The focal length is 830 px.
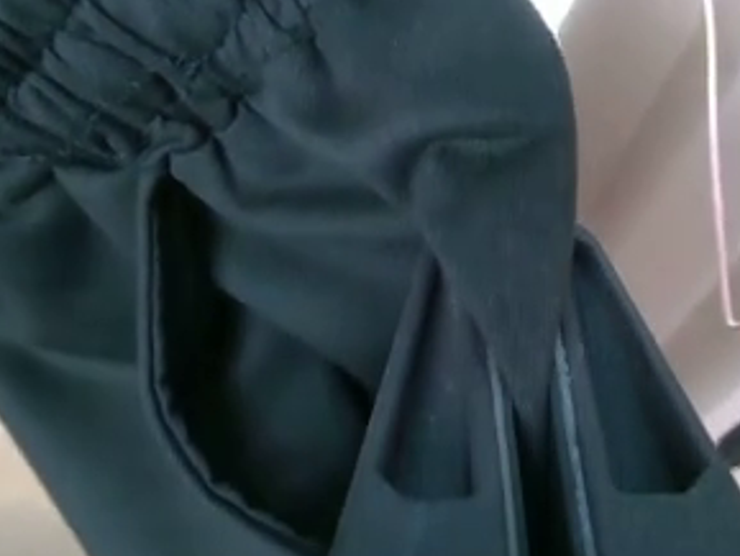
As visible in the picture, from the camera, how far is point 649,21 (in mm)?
808

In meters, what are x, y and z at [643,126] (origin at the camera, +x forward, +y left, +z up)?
(0.901, -0.311, 0.170)

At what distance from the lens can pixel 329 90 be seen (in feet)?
0.422

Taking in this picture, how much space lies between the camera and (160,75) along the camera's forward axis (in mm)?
140

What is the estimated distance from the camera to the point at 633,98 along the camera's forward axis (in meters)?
0.882

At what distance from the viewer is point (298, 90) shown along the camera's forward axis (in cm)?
13.1

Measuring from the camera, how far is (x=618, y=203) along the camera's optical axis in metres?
0.937

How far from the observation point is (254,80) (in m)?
0.135

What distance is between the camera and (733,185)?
2.688 ft

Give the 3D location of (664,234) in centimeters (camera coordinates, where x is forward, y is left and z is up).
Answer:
(89.0, -33.0, 4.8)

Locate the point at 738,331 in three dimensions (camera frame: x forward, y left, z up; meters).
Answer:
(0.871, -0.408, -0.060)

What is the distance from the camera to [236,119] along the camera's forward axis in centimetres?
14.3
